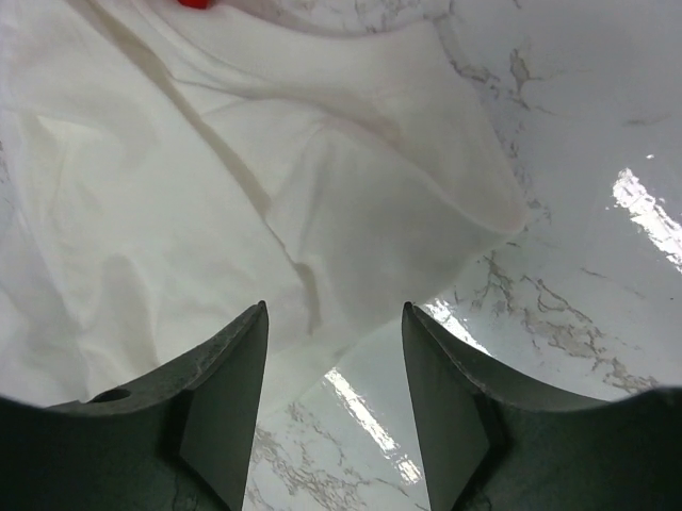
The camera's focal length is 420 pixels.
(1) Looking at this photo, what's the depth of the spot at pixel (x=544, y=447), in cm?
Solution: 5.0 cm
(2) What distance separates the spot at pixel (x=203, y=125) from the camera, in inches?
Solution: 7.8 in
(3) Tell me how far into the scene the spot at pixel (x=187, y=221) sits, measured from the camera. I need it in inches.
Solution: 8.7 in
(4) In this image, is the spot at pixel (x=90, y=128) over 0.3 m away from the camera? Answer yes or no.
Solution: No
